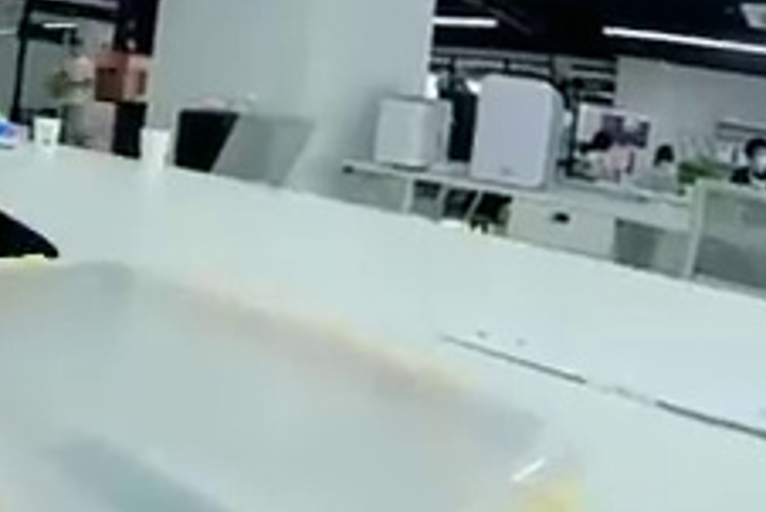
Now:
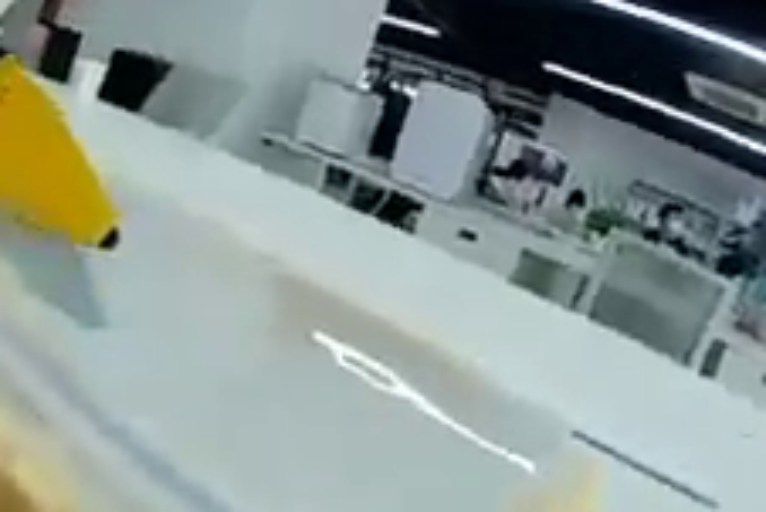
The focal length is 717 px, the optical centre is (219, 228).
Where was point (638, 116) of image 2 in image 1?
[707, 59]
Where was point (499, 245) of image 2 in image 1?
[594, 221]
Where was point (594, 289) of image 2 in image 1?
[696, 244]
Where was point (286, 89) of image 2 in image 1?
[354, 115]
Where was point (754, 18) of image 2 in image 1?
out of view
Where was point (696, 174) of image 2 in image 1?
out of view
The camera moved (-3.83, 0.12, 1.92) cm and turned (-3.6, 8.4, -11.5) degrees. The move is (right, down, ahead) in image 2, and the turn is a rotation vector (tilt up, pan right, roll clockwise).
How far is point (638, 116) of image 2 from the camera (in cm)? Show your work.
Same point in image 1: (707, 59)
Lens distortion: too large to triangulate
Depth ~ 526.1 cm
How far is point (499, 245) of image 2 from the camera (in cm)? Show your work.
Same point in image 1: (594, 221)
Lens distortion: too large to triangulate
Depth ~ 235.4 cm
